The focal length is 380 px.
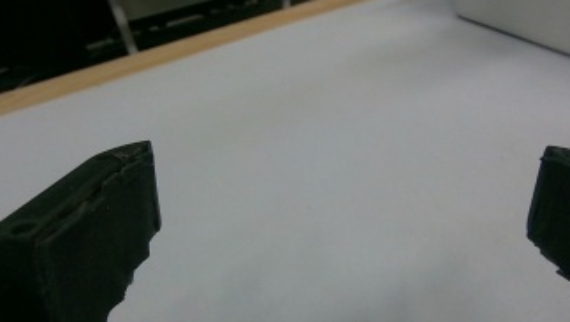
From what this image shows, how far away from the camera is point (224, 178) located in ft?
0.869

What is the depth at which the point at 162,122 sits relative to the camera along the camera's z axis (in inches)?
12.75

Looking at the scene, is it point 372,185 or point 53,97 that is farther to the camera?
point 53,97

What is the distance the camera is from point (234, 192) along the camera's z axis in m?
0.253

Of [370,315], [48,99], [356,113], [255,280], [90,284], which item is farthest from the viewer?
[48,99]

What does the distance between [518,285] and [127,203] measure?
18.8 cm

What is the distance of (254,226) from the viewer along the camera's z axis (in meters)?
0.230

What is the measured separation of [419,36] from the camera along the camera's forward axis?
0.401 metres

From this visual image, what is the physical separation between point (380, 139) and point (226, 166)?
0.374 ft

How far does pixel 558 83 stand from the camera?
31.0 cm

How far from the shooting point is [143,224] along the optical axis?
8.5 cm

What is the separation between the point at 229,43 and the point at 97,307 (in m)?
0.443

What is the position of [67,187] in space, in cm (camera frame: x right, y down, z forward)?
(-3.9, 0.5, 7.1)

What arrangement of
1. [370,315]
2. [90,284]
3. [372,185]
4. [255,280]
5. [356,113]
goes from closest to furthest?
[90,284], [370,315], [255,280], [372,185], [356,113]

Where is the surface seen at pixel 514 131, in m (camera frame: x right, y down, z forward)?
(0.169, -0.022, 0.270)

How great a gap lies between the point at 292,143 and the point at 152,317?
147 millimetres

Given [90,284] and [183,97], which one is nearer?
[90,284]

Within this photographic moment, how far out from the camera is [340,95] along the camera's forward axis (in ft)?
1.074

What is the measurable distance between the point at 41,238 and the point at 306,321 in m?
0.148

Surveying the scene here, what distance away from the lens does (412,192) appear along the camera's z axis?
23.7 cm

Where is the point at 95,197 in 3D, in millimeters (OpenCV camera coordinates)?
(-33, 6, 70)

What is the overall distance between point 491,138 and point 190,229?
21.6cm

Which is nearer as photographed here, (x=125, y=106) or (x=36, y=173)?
(x=36, y=173)
